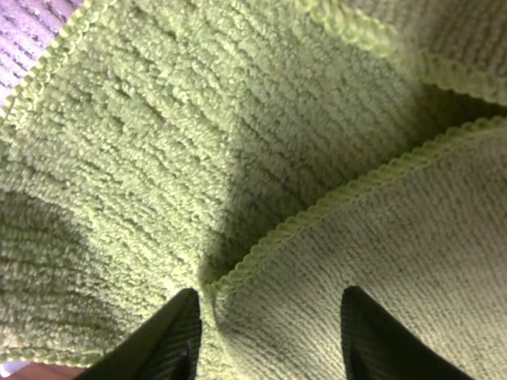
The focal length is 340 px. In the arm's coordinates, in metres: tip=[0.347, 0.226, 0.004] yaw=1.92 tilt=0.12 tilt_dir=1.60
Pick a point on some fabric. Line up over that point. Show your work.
Fabric: pixel (202, 114)
Where the gripper would land: (263, 300)
Offset right in the picture ≈ -0.013 m
Offset up in the picture ≈ 0.055 m
Picture right, in the arm's axes = (cos(yaw), sin(yaw)) = (cos(1.92), sin(1.92)) = (-0.342, 0.940)
Picture up, in the arm's axes = (-sin(yaw), cos(yaw)) = (-0.940, -0.342)
Move = offset right · picture right + offset up · picture up = -0.013 · (-0.342, 0.940) + 0.055 · (-0.940, -0.342) = (-0.047, -0.031) m
New position = tip + move = (0.347, 0.226) + (-0.047, -0.031) = (0.300, 0.195) m
Length of the move = √((-0.047)² + (-0.031)²) = 0.056 m
Already lined up (within 0.02 m)? 0.056 ≥ 0.02, so no
